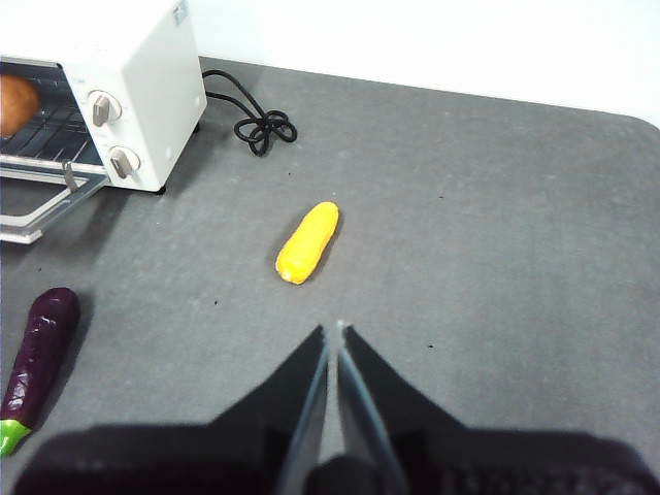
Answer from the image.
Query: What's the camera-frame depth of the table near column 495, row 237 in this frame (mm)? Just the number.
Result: 622
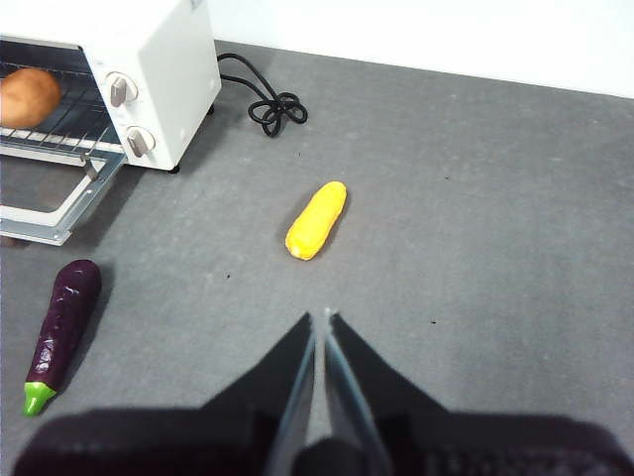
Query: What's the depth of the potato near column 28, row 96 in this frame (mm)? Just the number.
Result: 537
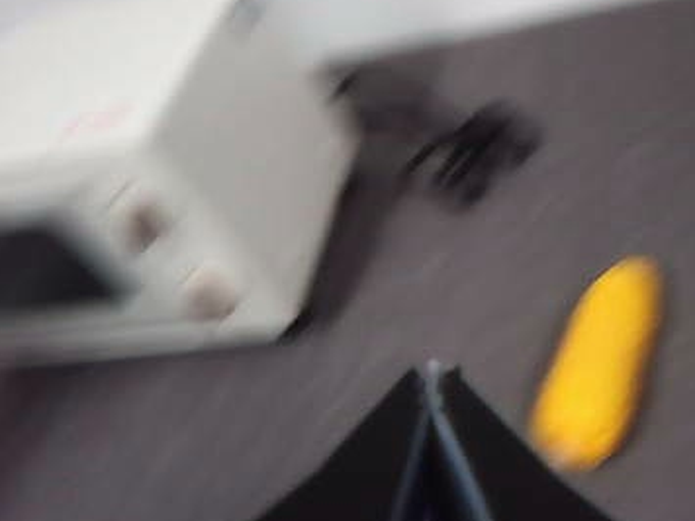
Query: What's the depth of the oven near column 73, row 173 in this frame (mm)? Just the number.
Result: 513
